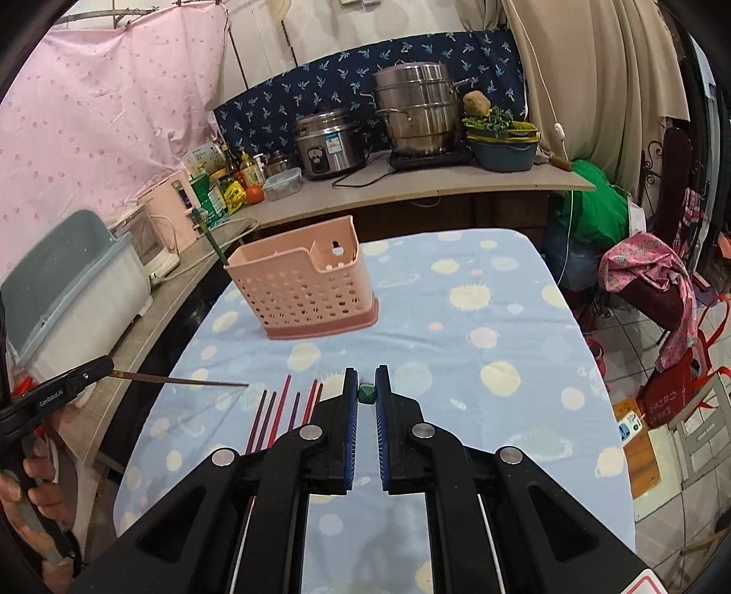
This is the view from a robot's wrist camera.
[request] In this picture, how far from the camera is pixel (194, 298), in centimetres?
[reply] 73.6 cm.
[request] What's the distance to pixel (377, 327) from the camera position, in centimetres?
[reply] 39.9 cm.
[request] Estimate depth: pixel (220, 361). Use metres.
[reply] 0.433 m.
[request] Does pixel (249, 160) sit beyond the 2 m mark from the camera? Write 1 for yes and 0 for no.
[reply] 0
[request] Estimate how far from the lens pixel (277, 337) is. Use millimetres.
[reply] 440 mm.
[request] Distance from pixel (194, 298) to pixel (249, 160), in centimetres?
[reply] 70.7 cm.
